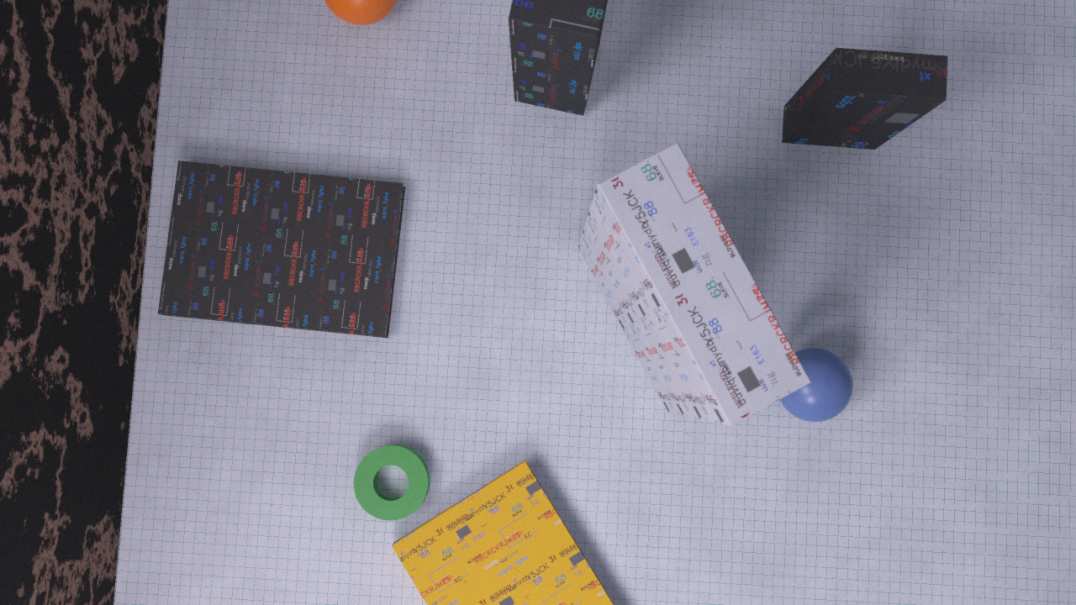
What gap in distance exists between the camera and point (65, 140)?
1.069 meters

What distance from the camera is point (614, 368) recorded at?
91.6cm

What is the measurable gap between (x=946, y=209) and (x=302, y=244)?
1.993ft

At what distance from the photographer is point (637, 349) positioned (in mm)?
881

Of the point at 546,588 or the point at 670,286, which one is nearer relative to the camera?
the point at 670,286

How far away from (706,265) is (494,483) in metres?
0.353

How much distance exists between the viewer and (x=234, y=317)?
902 mm

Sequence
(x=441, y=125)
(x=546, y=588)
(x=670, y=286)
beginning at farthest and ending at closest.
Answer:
1. (x=441, y=125)
2. (x=546, y=588)
3. (x=670, y=286)

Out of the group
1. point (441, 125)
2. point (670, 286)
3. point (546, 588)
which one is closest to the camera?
point (670, 286)

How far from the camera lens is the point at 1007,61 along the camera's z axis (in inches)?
37.08

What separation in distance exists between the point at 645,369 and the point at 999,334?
33.5 centimetres

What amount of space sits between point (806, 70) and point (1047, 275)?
0.978ft

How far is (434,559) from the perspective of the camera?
880mm

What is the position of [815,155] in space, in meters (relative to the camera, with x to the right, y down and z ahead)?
(0.265, -0.141, 0.934)

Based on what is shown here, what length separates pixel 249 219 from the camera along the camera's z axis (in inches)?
35.81

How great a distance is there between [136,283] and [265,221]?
46.0 cm

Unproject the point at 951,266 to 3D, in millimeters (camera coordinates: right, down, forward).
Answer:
(390, -34, 925)

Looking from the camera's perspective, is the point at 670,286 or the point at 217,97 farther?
the point at 217,97

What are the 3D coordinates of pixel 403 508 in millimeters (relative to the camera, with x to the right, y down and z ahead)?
(-121, 187, 886)

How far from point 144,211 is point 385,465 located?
2.012 feet

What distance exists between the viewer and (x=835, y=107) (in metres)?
0.810

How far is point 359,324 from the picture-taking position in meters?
0.902
